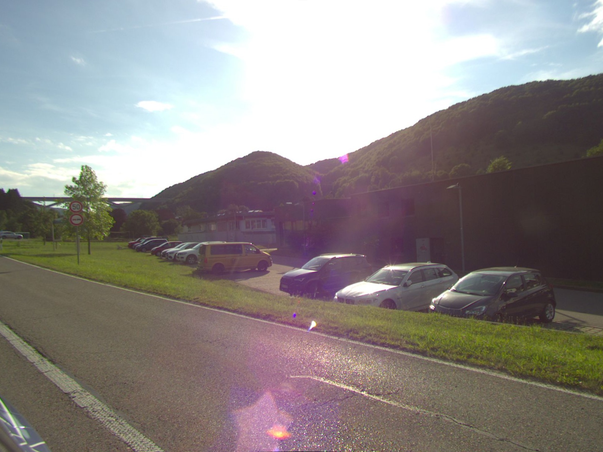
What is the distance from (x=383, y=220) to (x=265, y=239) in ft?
94.1

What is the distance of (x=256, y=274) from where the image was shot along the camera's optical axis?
2412 centimetres

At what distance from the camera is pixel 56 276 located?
528 inches

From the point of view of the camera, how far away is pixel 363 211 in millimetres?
32585

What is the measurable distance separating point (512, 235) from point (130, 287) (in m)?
19.2

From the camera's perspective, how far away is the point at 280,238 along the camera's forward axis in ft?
144

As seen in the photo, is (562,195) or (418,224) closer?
(562,195)

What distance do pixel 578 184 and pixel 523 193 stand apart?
2.57 meters

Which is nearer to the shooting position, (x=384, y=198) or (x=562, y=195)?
(x=562, y=195)

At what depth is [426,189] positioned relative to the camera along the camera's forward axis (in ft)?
83.0

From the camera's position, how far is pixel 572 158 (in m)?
17.8

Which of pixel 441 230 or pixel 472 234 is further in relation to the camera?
pixel 441 230

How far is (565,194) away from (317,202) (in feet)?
70.9

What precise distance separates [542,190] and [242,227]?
4717 cm

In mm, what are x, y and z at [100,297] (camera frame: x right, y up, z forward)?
(-4680, -1610, 8796)

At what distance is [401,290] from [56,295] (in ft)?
29.7

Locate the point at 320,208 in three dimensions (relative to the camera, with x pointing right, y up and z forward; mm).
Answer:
(1828, 1675, 36265)

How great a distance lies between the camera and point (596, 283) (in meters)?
16.1

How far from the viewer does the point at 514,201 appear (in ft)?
66.4

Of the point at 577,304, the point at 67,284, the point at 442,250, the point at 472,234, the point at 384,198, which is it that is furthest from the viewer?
the point at 384,198

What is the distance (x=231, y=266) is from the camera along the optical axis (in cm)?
2359

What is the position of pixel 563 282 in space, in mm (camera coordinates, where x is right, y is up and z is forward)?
(11677, -2448, 16629)

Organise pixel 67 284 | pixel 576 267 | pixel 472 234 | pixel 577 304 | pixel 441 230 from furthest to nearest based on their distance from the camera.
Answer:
pixel 441 230, pixel 472 234, pixel 576 267, pixel 577 304, pixel 67 284
